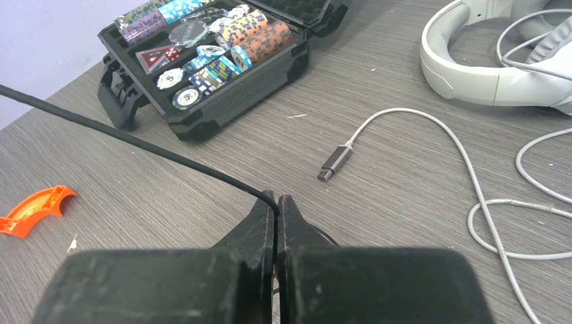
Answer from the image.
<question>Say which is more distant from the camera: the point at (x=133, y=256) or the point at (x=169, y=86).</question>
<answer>the point at (x=169, y=86)</answer>
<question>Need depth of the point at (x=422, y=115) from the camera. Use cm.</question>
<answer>32.6 centimetres</answer>
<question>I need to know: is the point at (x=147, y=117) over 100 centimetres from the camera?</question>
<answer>no</answer>
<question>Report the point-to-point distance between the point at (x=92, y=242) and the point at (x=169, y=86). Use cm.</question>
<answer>20.2 centimetres</answer>
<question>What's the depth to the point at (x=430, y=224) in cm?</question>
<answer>25.7 centimetres</answer>
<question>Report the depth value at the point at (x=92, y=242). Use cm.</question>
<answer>31.5 centimetres</answer>
